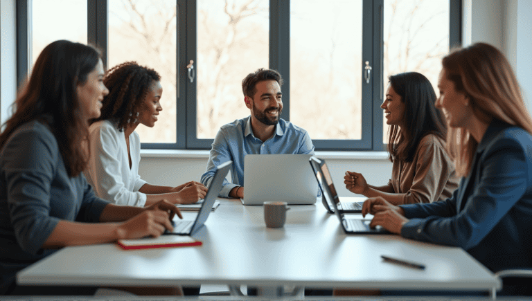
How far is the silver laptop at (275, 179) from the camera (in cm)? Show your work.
Edge pixels: (243, 187), (319, 187)
Actual size ≈ 32.5 cm
Size in pixels = 319 - 243 = 76 px
Focal length ≈ 460 px
Depth = focal length · actual size / size in pixels = 460 · 32.5 / 76 = 196.7 cm
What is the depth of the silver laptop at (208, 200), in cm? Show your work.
Edge pixels: (232, 161), (170, 234)
Actual size ≈ 30.8 cm
Size in pixels = √((232 - 170)² + (234 - 161)²) = 96 px
Depth = focal length · actual size / size in pixels = 460 · 30.8 / 96 = 147.6 cm
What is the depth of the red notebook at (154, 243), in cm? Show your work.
Edge pixels: (118, 244), (200, 240)
Actual size ≈ 22.4 cm
Size in pixels = √((200 - 118)² + (244 - 240)²) = 82 px
Depth = focal length · actual size / size in pixels = 460 · 22.4 / 82 = 125.7 cm
